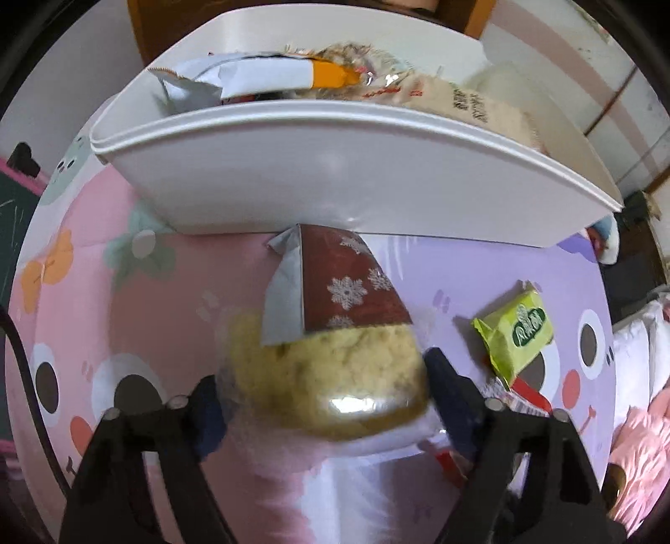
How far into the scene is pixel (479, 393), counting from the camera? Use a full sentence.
Pixel (479, 393) has a depth from the camera of 7.4 centimetres.

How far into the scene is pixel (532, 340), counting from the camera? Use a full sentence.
Pixel (532, 340) has a depth from the camera of 11.7 centimetres.

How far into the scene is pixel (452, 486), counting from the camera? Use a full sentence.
Pixel (452, 486) has a depth from the camera of 9.9 centimetres.

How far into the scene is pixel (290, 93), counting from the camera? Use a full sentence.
Pixel (290, 93) has a depth from the camera of 11.1 centimetres.

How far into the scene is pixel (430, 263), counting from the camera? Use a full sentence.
Pixel (430, 263) has a depth from the camera of 14.3 centimetres.

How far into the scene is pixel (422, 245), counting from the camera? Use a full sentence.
Pixel (422, 245) has a depth from the camera of 14.5 centimetres.

